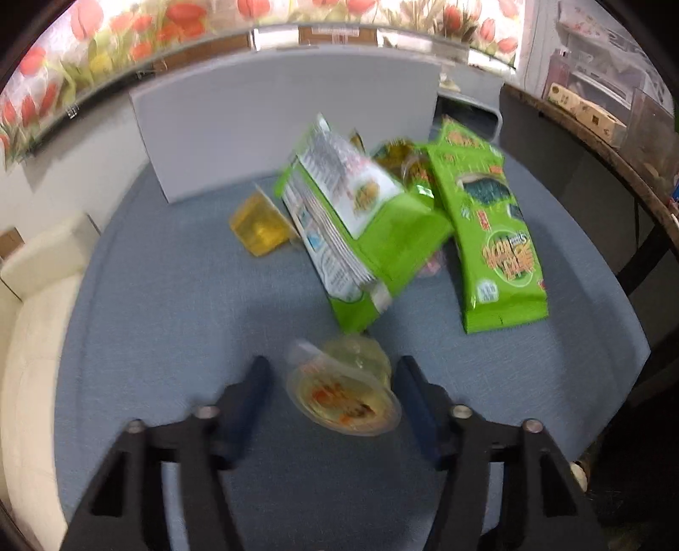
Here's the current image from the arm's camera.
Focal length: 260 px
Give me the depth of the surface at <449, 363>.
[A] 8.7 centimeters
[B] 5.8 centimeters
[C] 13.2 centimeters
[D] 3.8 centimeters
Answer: [C]
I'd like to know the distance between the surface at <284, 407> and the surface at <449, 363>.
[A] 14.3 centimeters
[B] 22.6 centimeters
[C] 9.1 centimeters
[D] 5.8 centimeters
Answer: [C]
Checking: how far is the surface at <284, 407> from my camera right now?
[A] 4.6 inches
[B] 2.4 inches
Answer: [A]
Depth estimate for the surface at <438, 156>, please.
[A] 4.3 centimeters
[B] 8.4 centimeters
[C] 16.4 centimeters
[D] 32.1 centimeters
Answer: [C]
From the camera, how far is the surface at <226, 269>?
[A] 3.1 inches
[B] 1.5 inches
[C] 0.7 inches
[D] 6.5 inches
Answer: [D]
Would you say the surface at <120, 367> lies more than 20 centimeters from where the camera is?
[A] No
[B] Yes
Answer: [A]
